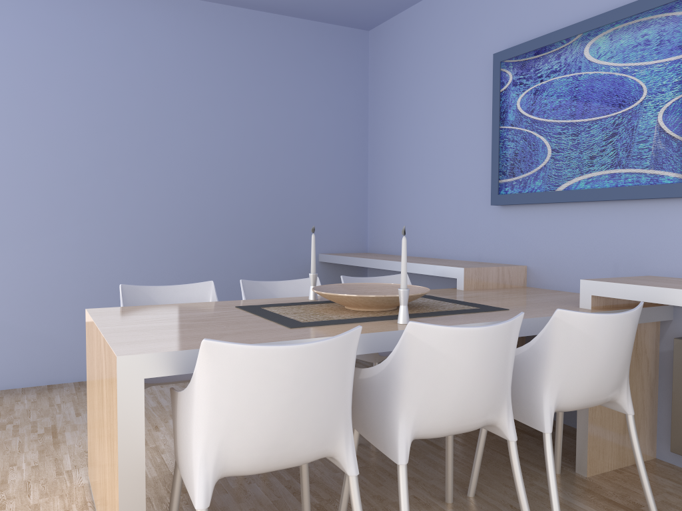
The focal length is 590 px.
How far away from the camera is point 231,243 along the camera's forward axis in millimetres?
4466

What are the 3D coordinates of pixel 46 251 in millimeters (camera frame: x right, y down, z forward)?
(-1939, -24, 3887)

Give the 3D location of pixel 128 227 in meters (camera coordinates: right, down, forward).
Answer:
(-1.48, -0.20, 4.12)

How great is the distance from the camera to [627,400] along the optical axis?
2.19 metres

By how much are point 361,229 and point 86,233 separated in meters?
2.14

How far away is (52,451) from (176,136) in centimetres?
231

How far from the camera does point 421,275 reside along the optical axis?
14.2 feet

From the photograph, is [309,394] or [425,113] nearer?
[309,394]

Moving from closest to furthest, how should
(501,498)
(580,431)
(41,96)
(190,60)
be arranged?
1. (501,498)
2. (580,431)
3. (41,96)
4. (190,60)

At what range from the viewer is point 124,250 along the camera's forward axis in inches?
162

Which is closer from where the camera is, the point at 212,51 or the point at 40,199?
the point at 40,199

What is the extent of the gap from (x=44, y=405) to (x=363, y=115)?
10.4ft

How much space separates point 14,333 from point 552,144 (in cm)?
349

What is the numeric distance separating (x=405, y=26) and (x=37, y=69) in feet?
8.48

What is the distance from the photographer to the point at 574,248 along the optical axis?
3.11 metres

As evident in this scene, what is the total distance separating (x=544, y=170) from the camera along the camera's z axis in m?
3.19

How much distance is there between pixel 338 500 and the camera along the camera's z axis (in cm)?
229

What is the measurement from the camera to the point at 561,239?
3.19 meters

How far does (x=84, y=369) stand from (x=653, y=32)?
3.86 meters

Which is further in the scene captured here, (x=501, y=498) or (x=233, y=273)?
(x=233, y=273)

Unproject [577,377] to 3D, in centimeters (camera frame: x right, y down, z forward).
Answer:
(81, 42, 201)

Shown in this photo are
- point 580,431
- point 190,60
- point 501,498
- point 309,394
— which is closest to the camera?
point 309,394

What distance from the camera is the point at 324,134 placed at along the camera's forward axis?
4.78 m
